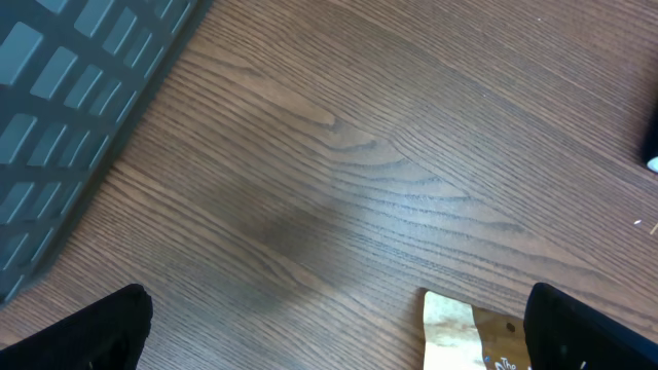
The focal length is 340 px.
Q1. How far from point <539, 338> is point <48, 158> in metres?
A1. 0.25

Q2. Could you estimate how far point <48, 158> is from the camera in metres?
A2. 0.19

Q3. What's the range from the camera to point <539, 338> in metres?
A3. 0.09

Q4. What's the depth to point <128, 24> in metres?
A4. 0.20

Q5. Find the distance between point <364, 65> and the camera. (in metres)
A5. 0.29

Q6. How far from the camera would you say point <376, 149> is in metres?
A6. 0.28

